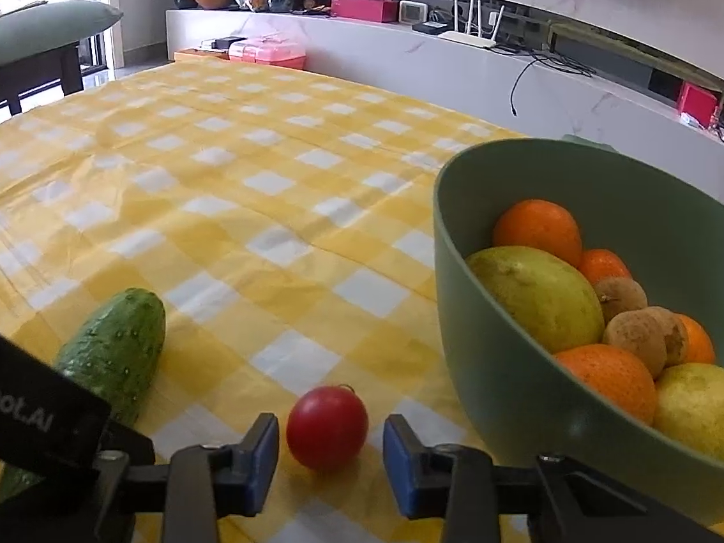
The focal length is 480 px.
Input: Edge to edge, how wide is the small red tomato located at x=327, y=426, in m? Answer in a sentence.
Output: To fit around the small red tomato located at x=327, y=426, the fingers should spread 0.027 metres.
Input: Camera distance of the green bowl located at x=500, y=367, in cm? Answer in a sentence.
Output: The green bowl located at x=500, y=367 appears at a camera distance of 12.1 centimetres.
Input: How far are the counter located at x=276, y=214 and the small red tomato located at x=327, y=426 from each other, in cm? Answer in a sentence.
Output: A straight line from the counter located at x=276, y=214 to the small red tomato located at x=327, y=426 would be 17.4 centimetres long.
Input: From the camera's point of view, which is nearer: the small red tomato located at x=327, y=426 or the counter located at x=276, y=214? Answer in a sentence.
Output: Comparing the small red tomato located at x=327, y=426 and the counter located at x=276, y=214, the smaller distance from the camera belongs to the small red tomato.
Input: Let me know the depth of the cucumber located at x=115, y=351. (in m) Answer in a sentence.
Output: The estimated depth of the cucumber located at x=115, y=351 from the camera is 0.163 metres.
